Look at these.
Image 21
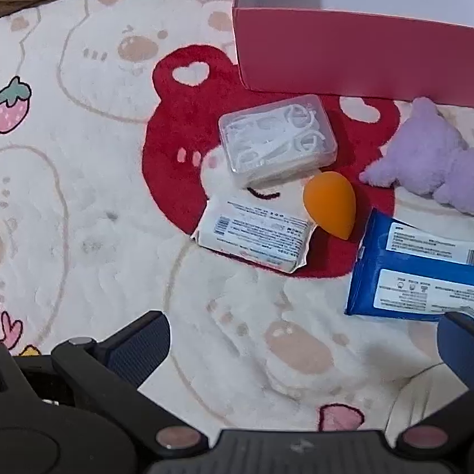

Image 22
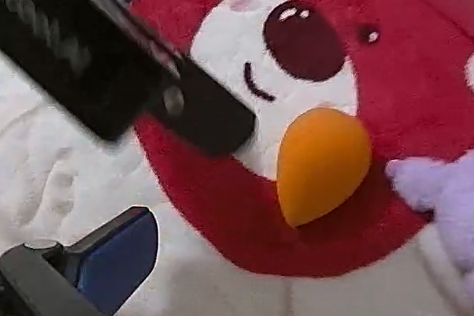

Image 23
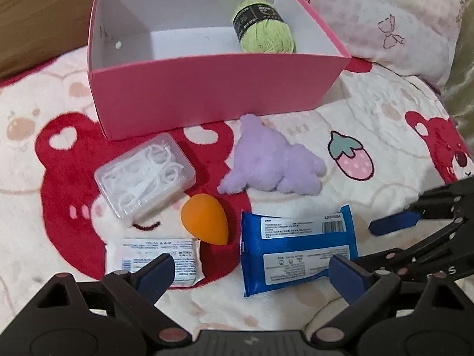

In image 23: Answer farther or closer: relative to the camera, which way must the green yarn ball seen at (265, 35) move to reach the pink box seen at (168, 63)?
closer
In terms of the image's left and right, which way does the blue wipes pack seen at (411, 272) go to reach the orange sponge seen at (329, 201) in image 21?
left
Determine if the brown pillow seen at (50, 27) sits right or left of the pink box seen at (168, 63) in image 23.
left
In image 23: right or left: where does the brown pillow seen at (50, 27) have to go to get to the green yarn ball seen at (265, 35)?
right
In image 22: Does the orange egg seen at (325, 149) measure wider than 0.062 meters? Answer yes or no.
no
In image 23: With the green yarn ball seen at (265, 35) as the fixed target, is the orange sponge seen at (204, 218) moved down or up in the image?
up
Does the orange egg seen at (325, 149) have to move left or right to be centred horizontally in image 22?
left
